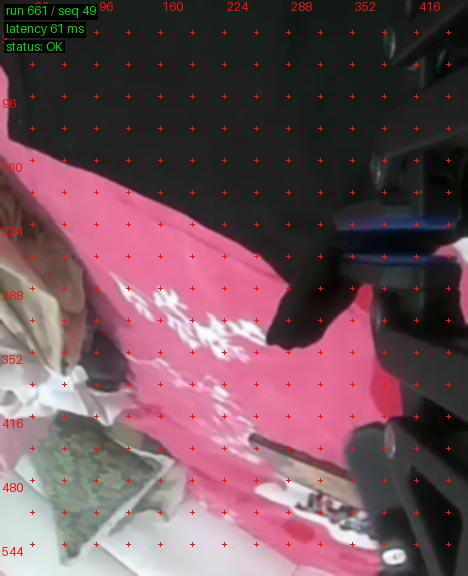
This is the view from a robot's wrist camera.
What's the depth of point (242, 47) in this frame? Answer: 18.1 cm
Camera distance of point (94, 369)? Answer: 63.9 cm
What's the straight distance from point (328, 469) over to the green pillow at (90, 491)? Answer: 57.3 cm
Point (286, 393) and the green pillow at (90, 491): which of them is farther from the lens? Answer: the green pillow at (90, 491)
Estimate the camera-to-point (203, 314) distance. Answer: 39.4 cm
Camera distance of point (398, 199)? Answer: 9.7 cm
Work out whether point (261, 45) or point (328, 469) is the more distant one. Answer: point (328, 469)
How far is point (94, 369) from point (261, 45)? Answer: 52.0 cm
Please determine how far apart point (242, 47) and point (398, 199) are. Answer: 10.8 cm
